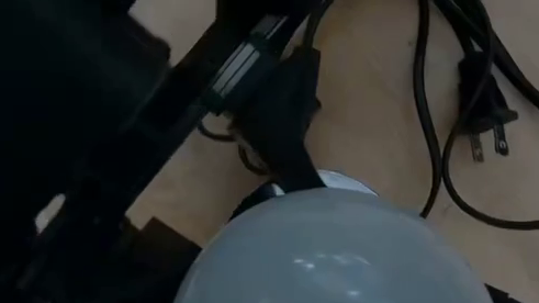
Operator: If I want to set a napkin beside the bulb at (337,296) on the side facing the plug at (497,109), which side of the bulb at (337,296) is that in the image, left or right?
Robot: Right.
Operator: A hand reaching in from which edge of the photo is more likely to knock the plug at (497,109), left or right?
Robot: Right.
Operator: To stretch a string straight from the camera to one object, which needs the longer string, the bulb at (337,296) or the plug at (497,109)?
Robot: The plug.
